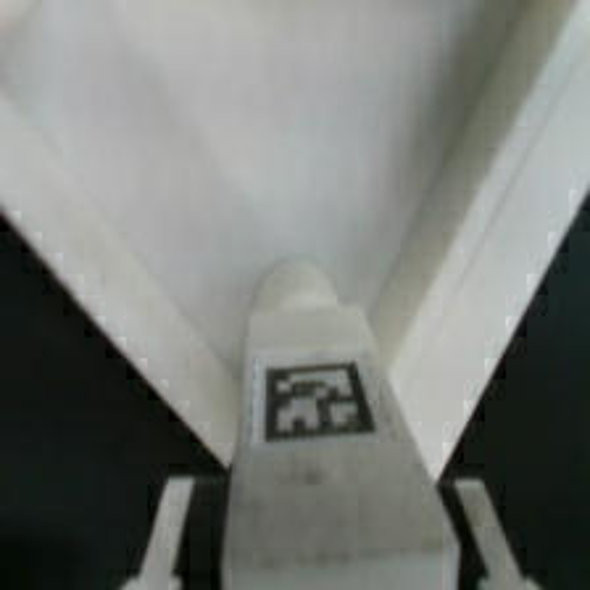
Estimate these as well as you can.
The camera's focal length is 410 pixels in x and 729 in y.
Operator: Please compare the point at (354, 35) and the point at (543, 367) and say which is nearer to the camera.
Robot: The point at (354, 35)
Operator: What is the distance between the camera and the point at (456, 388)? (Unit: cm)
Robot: Approx. 13.3 cm
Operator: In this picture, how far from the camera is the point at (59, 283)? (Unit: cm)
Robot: Approx. 14.0 cm
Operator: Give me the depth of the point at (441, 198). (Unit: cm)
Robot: Approx. 14.4 cm
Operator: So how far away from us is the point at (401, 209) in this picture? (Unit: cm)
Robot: Approx. 15.0 cm
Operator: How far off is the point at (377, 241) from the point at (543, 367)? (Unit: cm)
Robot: Approx. 7.7 cm
